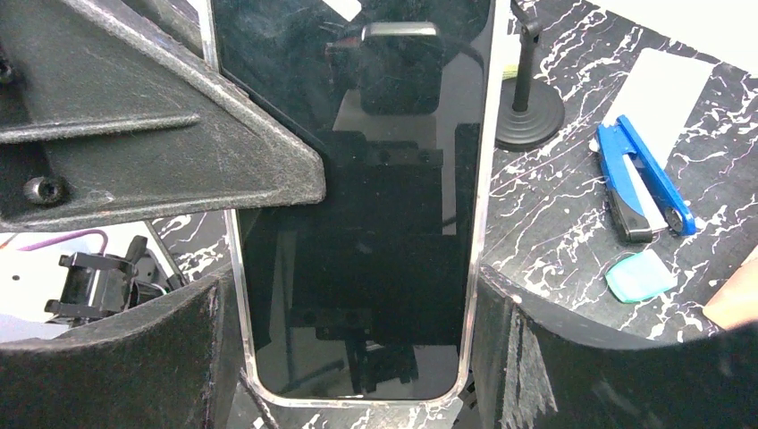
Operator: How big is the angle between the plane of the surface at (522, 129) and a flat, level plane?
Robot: 5 deg.
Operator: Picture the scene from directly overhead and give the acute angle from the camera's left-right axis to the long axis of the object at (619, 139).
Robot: 76 deg.
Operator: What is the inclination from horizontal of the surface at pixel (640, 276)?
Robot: 7 deg.
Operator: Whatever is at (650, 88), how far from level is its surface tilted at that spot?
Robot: 2 deg.
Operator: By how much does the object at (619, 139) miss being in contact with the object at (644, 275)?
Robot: 1 centimeter.
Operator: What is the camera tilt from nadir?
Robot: 27 deg.
